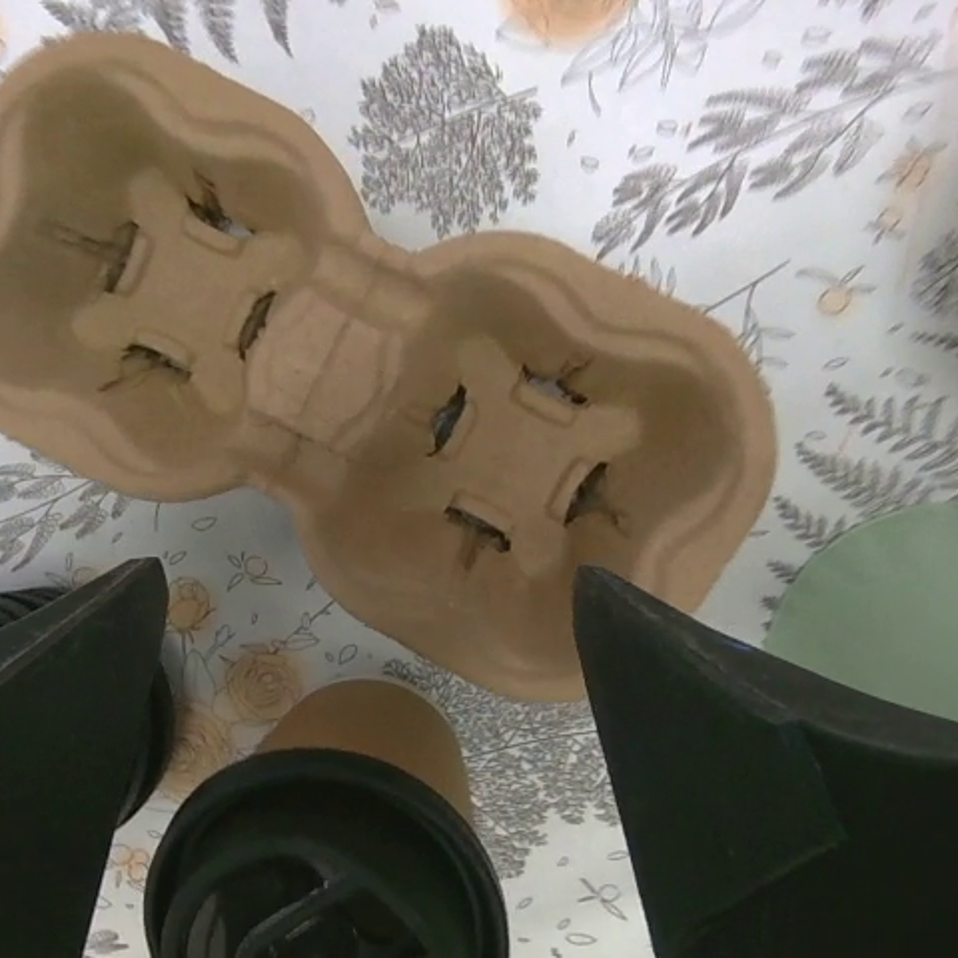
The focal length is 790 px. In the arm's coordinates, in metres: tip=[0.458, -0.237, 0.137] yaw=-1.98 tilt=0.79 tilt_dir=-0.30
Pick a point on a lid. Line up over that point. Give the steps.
Lid: pixel (306, 853)
Spot straight below the gripper: (396, 529)
Gap right in the picture: about -0.014 m
Gap up in the picture: about -0.063 m
Picture right, in the arm's axes = (cos(yaw), sin(yaw)) = (cos(-1.98), sin(-1.98)) = (-0.398, -0.917)
Picture up, in the arm's axes = (-sin(yaw), cos(yaw)) = (0.917, -0.398)
Move = gap right * picture right + gap up * picture up = -0.014 * (-0.398, -0.917) + (-0.063) * (0.917, -0.398) = (-0.052, 0.038) m
Goal = tip + move = (0.458, -0.237) + (-0.052, 0.038) = (0.406, -0.199) m
Length of the move = sqrt((-0.052)^2 + 0.038^2) = 0.064 m
Already lined up (within 0.02 m)? 0.064 >= 0.02, so no
